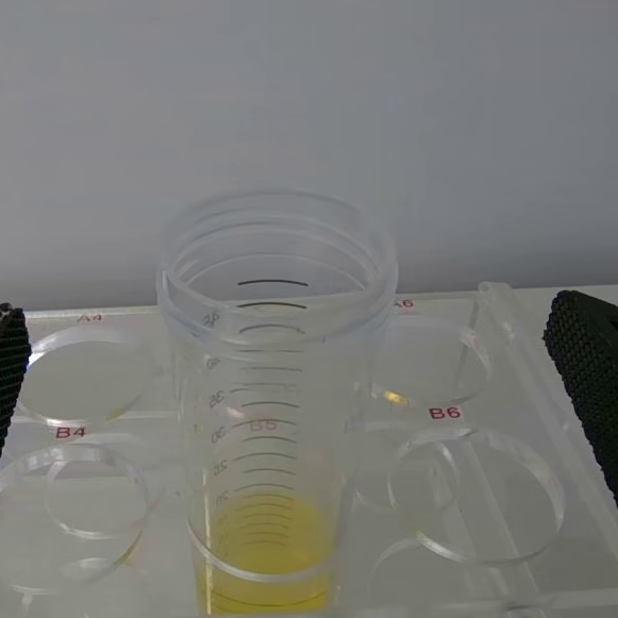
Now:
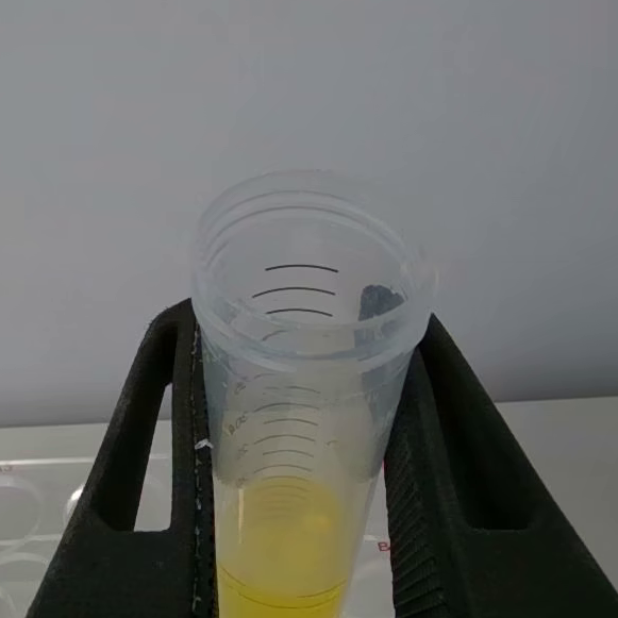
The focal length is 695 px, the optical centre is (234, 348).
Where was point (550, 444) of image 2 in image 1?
hidden
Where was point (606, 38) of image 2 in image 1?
out of view
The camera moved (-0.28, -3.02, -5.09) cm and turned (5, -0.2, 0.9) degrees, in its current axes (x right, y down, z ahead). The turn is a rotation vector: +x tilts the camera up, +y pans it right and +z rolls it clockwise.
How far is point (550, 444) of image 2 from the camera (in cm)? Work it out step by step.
Match in image 1: hidden, so can't triangulate
Estimated depth: about 31.5 cm
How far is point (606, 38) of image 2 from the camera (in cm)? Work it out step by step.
Match in image 1: out of view, so can't triangulate
Estimated depth: about 26.5 cm
